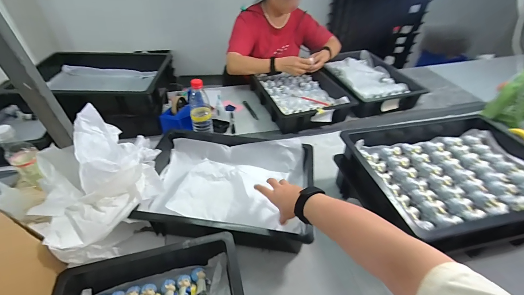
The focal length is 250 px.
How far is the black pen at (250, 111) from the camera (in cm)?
101.9
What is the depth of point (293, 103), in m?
1.00
